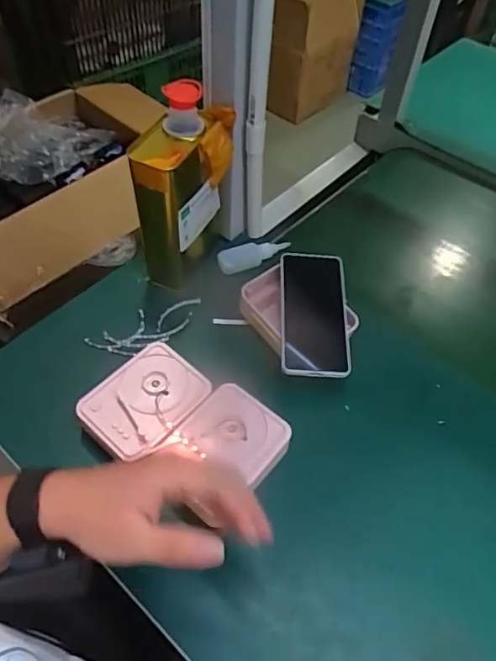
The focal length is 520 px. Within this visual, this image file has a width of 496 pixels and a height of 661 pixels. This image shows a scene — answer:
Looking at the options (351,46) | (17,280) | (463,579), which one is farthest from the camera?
(351,46)

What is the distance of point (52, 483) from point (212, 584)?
194 millimetres

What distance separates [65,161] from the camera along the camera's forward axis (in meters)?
1.419

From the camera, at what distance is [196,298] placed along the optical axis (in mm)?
679

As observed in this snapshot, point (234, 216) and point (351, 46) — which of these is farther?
point (351, 46)

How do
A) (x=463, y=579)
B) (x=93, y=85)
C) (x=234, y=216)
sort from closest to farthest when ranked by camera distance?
(x=463, y=579), (x=234, y=216), (x=93, y=85)

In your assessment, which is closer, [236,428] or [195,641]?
[195,641]

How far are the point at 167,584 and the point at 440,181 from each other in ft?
2.528

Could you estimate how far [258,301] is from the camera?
66.4cm

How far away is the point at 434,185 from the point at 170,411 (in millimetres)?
643

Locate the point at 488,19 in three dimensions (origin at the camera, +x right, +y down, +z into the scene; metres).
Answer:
(1.103, -1.428, 2.378)

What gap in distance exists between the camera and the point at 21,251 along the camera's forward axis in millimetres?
1324

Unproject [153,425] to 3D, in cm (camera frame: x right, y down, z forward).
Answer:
(-9.8, 9.8, 53.8)

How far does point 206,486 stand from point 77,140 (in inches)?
51.04

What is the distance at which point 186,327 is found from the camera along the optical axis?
26.17 inches

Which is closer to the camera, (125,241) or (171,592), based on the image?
(171,592)

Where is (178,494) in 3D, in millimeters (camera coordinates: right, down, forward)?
(-52, 123, 388)

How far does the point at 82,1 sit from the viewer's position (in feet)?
4.832

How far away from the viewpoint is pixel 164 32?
1.653 metres

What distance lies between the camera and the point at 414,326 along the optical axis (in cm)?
70.4

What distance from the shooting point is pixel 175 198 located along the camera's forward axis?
0.576m

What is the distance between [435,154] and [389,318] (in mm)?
395

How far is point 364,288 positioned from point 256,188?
0.232m
